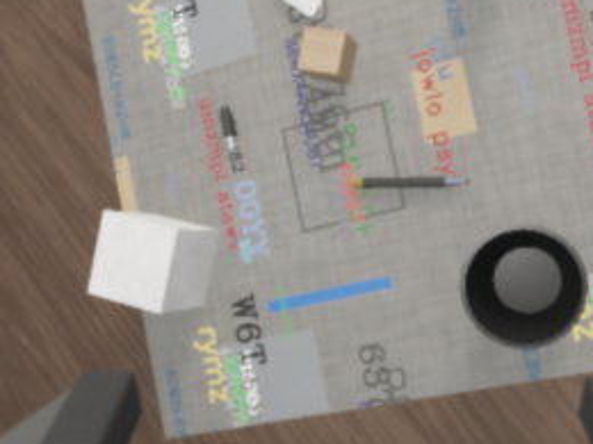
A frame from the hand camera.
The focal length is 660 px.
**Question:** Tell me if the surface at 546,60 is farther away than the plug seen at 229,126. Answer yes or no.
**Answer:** No.

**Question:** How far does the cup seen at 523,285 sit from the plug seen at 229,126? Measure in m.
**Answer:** 0.249 meters.

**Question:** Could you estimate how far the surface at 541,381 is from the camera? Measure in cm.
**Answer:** 43.2 centimeters.

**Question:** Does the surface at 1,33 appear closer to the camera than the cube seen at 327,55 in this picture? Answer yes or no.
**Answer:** No.

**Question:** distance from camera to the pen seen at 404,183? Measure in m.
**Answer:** 0.464 meters.

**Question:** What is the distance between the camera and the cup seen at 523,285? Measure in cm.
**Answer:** 43.5 centimeters.

